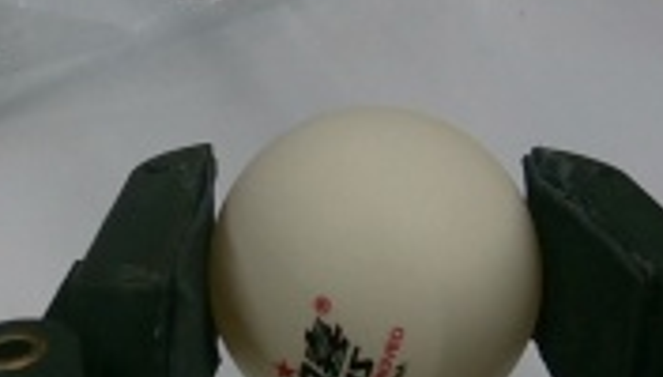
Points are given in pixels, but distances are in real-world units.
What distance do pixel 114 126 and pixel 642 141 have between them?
185mm

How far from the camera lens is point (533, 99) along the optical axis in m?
0.299

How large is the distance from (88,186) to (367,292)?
0.638ft

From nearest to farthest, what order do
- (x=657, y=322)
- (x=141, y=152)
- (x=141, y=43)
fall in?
(x=657, y=322) → (x=141, y=152) → (x=141, y=43)

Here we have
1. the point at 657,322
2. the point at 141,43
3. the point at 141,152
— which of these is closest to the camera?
the point at 657,322

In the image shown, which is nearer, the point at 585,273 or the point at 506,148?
the point at 585,273

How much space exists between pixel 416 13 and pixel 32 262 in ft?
0.544

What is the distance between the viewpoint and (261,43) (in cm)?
28.9

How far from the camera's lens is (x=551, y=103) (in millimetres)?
300

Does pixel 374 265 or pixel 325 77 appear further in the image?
pixel 325 77

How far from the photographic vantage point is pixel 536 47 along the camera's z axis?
12.30 inches

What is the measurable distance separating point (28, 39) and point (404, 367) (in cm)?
23.6

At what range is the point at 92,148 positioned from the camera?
0.835 ft

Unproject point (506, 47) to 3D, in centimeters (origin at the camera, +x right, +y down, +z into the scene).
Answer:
(6.6, -5.3, 30.9)

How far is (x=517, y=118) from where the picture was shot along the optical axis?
0.293m

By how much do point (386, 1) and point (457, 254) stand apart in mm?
250

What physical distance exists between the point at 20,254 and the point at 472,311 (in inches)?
7.50

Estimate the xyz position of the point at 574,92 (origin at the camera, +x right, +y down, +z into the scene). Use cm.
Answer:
(8.9, -3.6, 30.5)

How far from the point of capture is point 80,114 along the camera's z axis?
260mm

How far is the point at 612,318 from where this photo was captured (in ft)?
0.244

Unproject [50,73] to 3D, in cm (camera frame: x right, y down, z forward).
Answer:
(-9.2, -3.8, 26.5)

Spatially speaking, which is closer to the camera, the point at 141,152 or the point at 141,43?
the point at 141,152

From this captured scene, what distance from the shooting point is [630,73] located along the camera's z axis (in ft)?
1.032
